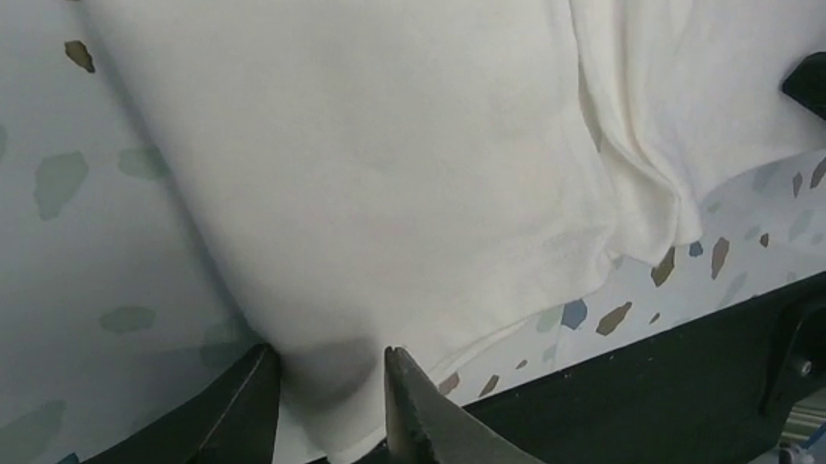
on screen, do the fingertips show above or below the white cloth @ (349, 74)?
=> below
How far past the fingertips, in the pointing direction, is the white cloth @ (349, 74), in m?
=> 0.035m
